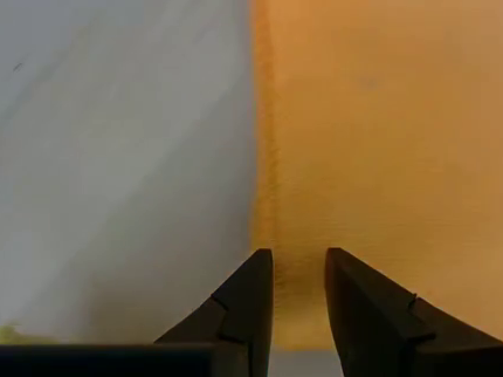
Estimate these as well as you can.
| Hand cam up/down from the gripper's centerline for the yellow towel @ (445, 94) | Up. |
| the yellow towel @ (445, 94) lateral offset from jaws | Right: 46 mm. |
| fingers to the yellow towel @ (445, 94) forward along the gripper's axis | 22 mm. |
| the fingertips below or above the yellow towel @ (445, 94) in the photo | Below. |
